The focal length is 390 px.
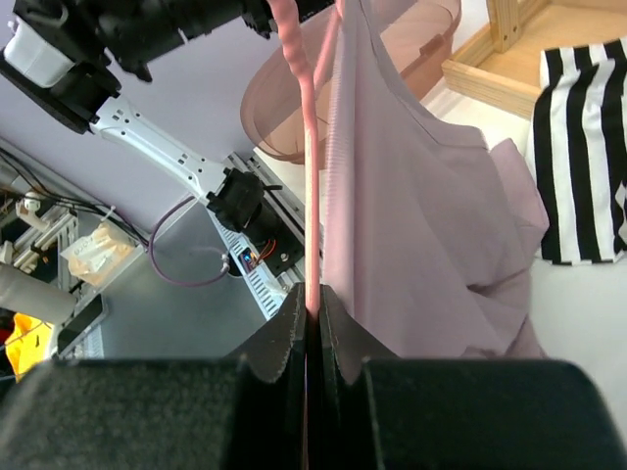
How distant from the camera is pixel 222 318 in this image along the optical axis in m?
0.658

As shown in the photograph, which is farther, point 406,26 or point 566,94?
point 406,26

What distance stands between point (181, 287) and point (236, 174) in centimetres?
28.4

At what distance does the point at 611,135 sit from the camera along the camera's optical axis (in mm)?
442

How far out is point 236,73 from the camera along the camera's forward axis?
0.822 metres

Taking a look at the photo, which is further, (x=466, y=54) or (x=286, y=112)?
(x=286, y=112)

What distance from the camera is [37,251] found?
1198mm

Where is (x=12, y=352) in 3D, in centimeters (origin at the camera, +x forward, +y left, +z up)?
(111.0, 89.3, -33.3)

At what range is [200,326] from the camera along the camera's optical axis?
0.675 metres

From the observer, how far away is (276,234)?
687mm

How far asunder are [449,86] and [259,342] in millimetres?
698

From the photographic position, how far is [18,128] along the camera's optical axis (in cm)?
68.4

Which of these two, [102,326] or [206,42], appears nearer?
[206,42]

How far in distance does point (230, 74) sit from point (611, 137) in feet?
2.260

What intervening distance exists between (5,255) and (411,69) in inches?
53.29

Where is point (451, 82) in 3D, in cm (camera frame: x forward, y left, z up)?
(65.8, -23.1, 27.0)

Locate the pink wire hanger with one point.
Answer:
(307, 147)

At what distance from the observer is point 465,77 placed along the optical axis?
0.614 meters
